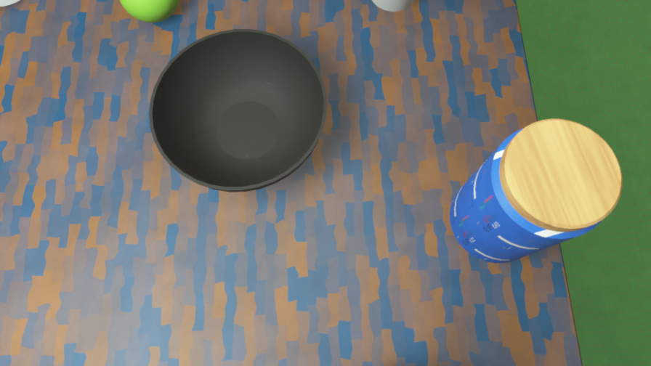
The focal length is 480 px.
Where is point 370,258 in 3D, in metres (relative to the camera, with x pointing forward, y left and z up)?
(0.461, -0.043, -0.074)

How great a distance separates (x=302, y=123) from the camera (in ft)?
1.60

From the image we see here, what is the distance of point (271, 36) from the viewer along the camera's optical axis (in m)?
0.47

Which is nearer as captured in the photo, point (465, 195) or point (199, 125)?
point (465, 195)

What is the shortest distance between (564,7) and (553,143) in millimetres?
1259

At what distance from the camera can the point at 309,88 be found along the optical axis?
477mm

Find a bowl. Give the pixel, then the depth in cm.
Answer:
(238, 110), 50.5 cm

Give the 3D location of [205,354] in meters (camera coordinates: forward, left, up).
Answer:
(0.437, 0.110, -0.158)

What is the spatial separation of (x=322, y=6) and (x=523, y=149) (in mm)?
314

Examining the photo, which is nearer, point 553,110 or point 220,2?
point 220,2

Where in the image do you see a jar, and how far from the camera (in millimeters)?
[536,192], 322 millimeters

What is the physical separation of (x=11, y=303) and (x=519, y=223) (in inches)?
18.02

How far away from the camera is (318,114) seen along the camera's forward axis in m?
0.46

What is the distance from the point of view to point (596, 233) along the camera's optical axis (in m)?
1.18

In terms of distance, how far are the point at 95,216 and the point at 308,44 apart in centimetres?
28.9

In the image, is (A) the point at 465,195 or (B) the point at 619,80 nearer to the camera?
(A) the point at 465,195

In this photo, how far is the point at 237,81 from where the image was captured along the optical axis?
1.660ft

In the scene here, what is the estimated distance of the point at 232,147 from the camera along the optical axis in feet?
1.62

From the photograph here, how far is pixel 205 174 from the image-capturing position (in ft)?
1.51
